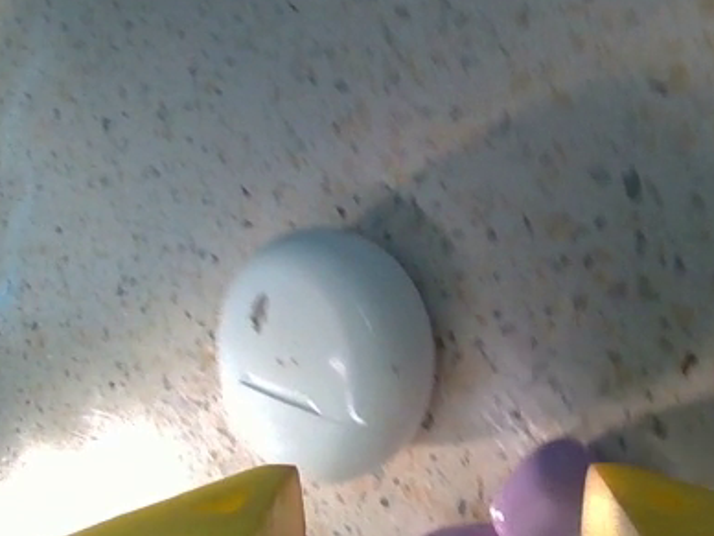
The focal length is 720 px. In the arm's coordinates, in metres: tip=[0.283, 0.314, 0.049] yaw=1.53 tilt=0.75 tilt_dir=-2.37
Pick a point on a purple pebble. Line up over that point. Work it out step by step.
Purple pebble: at (536, 507)
Where the gripper would land: (537, 453)
Offset right in the image ≈ 0.001 m
Offset up in the image ≈ -0.008 m
Image right, in the arm's axes = (cos(yaw), sin(yaw)) = (cos(1.53), sin(1.53)) = (0.041, 0.999)
Image up, in the arm's axes = (-sin(yaw), cos(yaw)) = (-0.999, 0.041)
Move = offset right * image right + offset up * image up = 0.001 * (0.041, 0.999) + (-0.008) * (-0.999, 0.041) = (0.008, 0.001) m
New position = tip + move = (0.283, 0.314) + (0.008, 0.001) = (0.291, 0.315) m
Distance to move = sqrt(0.008^2 + 0.001^2) = 0.008 m
Lined up to begin with (within 0.02 m)? 0.008 < 0.02, so yes
